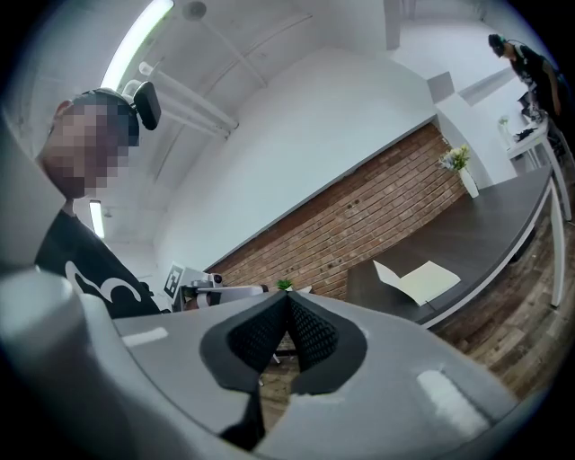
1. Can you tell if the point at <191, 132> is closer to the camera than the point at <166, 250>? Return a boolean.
true
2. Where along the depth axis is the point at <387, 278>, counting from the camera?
approximately 0.36 m
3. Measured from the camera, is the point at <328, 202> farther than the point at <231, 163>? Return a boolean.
false
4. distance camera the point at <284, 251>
approximately 1.26 m
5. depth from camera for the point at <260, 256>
approximately 1.38 m
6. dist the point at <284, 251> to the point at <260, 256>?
approximately 0.29 m
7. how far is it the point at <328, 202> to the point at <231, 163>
approximately 1.14 m
